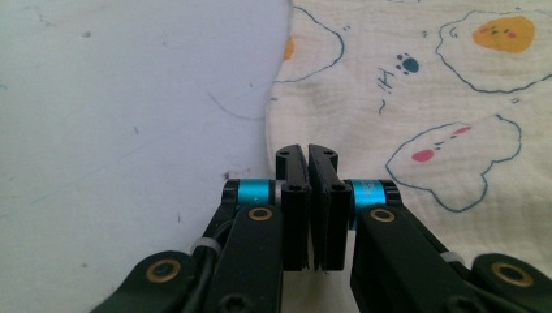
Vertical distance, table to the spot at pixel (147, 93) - 0 cm
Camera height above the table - 11 cm
